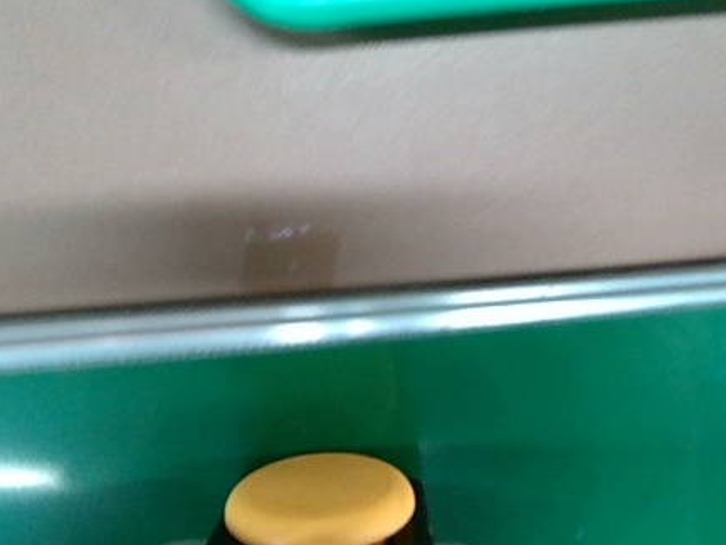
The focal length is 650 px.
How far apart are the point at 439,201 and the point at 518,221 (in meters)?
0.027

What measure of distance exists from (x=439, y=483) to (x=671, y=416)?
0.056 meters

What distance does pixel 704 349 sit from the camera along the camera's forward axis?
0.477 feet

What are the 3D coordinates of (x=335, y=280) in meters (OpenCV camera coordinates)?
(-0.009, 0.003, 0.213)

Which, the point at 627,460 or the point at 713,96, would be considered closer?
the point at 627,460

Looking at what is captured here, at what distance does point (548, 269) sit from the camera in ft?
0.701

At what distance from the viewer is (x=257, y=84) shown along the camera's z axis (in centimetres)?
19.9

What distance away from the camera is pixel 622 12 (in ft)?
0.645

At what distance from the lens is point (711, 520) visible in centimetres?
15.5

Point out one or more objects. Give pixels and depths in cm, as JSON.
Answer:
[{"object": "yellow button", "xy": [320, 508], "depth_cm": 12.7}]

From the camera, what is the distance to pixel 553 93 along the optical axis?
201 mm

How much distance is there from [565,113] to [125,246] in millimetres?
146

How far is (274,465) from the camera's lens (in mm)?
145

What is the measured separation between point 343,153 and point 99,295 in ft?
0.300

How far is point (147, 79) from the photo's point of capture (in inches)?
7.80

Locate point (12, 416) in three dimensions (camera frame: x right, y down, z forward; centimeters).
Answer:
(-7.8, 3.2, 14.5)

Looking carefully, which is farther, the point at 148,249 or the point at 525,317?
the point at 148,249
